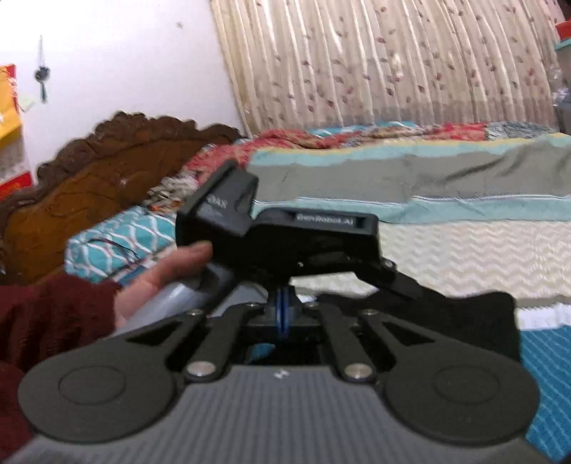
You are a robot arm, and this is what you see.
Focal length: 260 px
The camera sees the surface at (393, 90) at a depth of 117.4 centimetres.
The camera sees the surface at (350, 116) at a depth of 137.6 centimetres.
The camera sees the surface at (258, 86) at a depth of 160.7 centimetres.
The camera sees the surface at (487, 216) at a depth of 45.2 centimetres.
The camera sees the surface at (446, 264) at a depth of 36.8 centimetres.
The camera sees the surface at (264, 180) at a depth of 104.2 centimetres.
